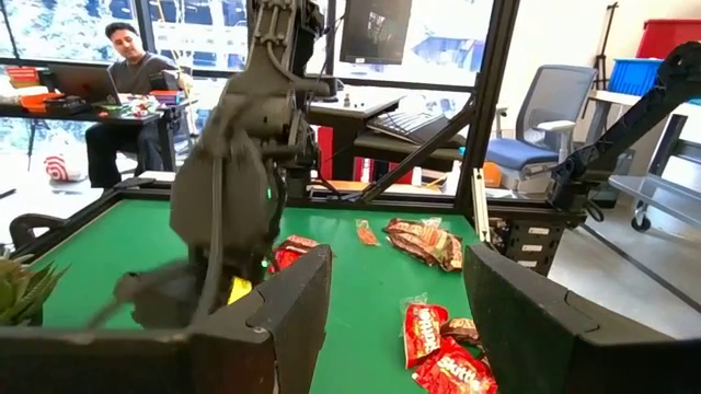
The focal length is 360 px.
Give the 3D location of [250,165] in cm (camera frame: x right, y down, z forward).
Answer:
(-6.7, -2.2, 23.0)

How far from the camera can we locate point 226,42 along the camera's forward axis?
3112 mm

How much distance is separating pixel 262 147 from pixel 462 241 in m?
0.497

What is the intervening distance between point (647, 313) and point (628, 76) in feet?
4.454

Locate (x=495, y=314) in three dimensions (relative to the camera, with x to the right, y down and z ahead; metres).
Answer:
(0.033, 0.027, 0.083)

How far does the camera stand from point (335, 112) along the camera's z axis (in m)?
1.044

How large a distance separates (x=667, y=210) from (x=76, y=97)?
339.2cm

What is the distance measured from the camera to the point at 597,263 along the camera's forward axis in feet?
7.407

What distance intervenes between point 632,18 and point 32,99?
4183 mm

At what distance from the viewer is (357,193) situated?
0.773m

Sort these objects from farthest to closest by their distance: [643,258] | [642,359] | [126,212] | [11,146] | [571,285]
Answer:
1. [11,146]
2. [643,258]
3. [571,285]
4. [126,212]
5. [642,359]

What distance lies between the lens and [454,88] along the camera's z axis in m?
3.445

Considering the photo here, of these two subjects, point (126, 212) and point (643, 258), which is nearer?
point (126, 212)

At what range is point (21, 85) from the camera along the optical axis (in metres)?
1.837

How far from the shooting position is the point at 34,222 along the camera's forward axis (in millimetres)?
562

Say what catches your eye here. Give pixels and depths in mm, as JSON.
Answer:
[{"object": "desk", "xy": [167, 130], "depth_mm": 2019}]

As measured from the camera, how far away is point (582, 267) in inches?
86.22

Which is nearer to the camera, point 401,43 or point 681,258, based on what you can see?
point 401,43
